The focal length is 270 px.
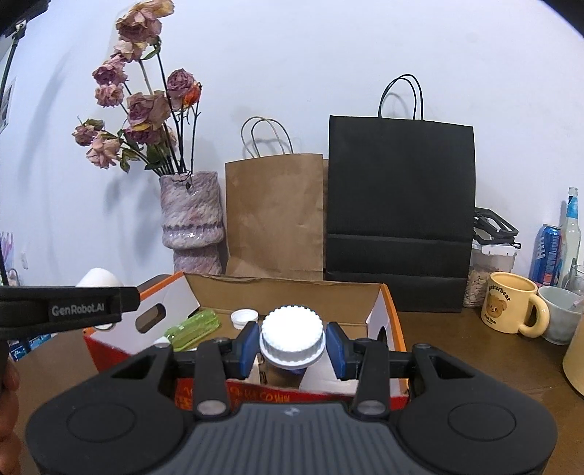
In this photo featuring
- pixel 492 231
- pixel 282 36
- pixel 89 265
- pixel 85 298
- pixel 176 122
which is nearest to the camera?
pixel 85 298

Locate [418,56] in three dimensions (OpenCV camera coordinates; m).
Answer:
(0.262, -0.432, 0.398)

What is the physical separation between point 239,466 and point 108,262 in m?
0.911

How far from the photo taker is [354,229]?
1.418ft

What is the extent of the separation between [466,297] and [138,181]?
817 mm

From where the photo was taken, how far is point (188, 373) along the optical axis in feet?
0.297

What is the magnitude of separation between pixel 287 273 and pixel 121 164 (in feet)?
1.315

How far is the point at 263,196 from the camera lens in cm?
50.2

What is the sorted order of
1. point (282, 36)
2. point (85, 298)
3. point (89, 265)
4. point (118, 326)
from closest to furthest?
point (85, 298)
point (118, 326)
point (282, 36)
point (89, 265)

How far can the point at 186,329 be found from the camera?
0.336m

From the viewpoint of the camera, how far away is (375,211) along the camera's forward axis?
0.417 m

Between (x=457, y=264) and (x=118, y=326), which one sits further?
(x=457, y=264)

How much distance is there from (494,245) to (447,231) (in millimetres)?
98

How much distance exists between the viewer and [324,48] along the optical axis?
1.433ft

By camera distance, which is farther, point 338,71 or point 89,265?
point 89,265

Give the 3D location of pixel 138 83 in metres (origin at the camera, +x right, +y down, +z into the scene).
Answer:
(-0.430, -0.498, 0.536)

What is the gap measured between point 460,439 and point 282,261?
0.473 metres

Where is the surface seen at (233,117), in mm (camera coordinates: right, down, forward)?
(-132, -321, 525)

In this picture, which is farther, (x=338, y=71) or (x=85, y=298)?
(x=338, y=71)

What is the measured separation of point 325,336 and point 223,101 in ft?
1.898

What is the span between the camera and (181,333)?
0.328 meters

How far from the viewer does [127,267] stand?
0.713 m

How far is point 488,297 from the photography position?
0.366m
